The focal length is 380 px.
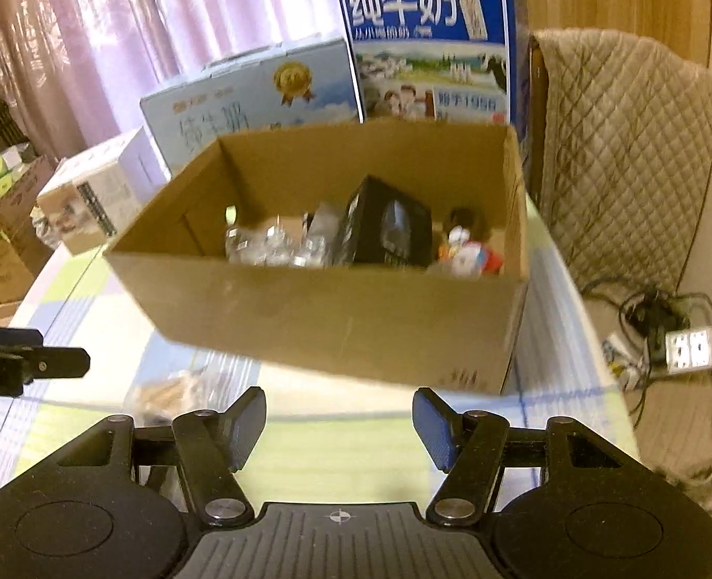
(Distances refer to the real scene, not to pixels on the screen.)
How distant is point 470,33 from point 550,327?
330 millimetres

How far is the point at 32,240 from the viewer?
93.0 cm

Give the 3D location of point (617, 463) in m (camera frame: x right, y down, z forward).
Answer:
(0.057, 0.037, 0.064)

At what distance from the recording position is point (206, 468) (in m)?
0.066

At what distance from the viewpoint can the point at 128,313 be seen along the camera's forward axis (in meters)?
0.429

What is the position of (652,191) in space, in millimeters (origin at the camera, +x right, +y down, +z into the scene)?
(543, -183, 547)

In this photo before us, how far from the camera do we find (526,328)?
0.327 metres

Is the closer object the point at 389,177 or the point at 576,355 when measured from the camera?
the point at 576,355

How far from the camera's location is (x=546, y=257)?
383mm

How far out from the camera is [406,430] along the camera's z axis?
283 mm

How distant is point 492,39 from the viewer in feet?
1.161

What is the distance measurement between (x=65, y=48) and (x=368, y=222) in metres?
1.672

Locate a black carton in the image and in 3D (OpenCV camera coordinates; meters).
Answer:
(388,231), at (0.029, -0.052, 0.345)

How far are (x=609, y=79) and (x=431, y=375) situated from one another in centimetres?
53.5

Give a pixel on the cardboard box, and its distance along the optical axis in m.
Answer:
[341,317], 0.258 m

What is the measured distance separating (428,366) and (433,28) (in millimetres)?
381

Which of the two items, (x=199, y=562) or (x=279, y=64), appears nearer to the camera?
(x=199, y=562)

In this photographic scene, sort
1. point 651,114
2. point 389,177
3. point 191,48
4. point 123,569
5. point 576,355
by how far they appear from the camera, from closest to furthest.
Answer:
1. point 123,569
2. point 576,355
3. point 389,177
4. point 651,114
5. point 191,48

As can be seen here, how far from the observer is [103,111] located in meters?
1.276
